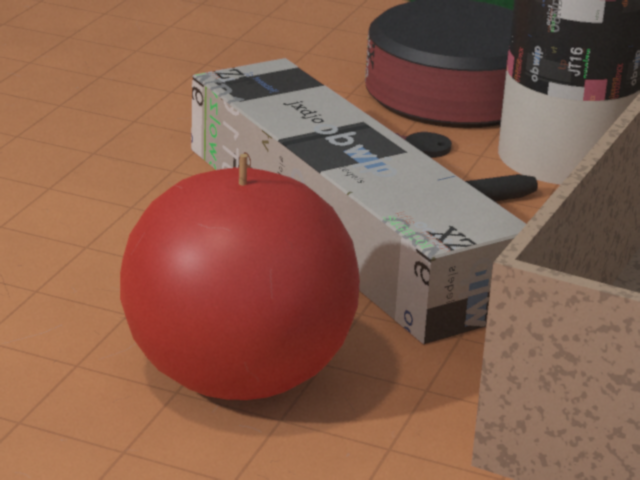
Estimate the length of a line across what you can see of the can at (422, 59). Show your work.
Physical size ≈ 6.8 cm
Endpoints: (367, 54), (506, 68)
Apparent size = √((506 - 367)² + (68 - 54)²) = 140 px
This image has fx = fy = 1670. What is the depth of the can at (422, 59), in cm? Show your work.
Distance = focal length × physical size / apparent size = 1670 × 6.8 / 140 = 81.1 cm
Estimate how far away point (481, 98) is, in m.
0.759
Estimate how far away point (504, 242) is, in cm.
59.8
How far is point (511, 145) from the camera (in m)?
0.731
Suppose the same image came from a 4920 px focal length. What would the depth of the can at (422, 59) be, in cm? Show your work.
Distance = focal length × physical size / apparent size = 4920 × 6.8 / 140 = 239.0 cm
